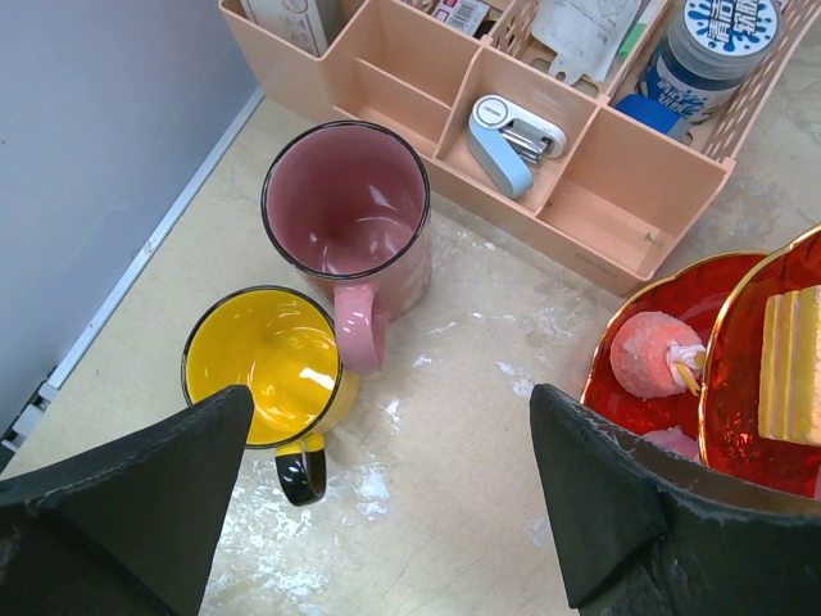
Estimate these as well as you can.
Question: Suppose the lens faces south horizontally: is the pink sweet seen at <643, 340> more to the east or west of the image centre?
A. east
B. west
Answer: B

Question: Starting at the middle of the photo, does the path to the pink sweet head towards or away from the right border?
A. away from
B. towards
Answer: B

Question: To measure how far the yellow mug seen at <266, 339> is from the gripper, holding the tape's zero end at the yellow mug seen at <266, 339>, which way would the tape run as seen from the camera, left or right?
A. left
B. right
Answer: B

